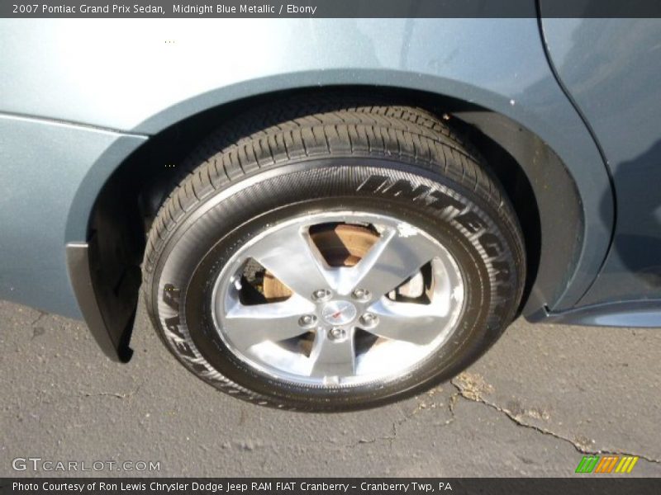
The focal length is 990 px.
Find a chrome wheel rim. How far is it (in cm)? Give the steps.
Location: (340, 303)
Edges: (213, 313), (463, 293)
Apparent size = sqrt((463 - 213)^2 + (313 - 293)^2) = 251 px
Actual size: about 44.7 cm
Distance from the camera = focal length * actual size / apparent size = 990 * 44.7 / 251 = 176.3 cm
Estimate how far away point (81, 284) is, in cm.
168.1
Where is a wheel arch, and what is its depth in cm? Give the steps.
Location: (187, 126)
Edges: (71, 209), (575, 184)
Apparent size = sqrt((575 - 71)^2 + (209 - 184)^2) = 505 px
Actual size: about 87.3 cm
Distance from the camera = focal length * actual size / apparent size = 990 * 87.3 / 505 = 171.1 cm
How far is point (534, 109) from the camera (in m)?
1.51
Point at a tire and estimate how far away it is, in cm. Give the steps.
Location: (338, 197)
Edges: (143, 273), (520, 240)
Apparent size = sqrt((520 - 143)^2 + (273 - 240)^2) = 378 px
Actual size: about 62.6 cm
Distance from the camera = focal length * actual size / apparent size = 990 * 62.6 / 378 = 164.0 cm
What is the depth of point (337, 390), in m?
1.87
